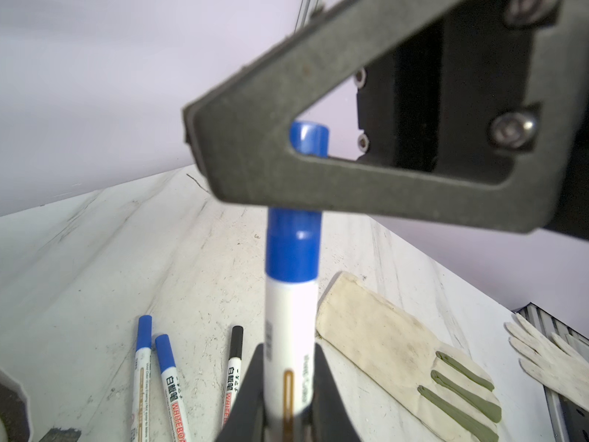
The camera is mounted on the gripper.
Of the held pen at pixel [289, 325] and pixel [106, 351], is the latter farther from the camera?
Yes.

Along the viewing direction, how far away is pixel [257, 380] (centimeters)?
6.4 cm.

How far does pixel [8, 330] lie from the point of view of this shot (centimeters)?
23.1 cm.

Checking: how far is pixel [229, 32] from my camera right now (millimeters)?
455 mm.

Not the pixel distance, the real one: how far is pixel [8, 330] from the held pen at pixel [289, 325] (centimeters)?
33.2 cm.

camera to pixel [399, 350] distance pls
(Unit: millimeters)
345 mm.

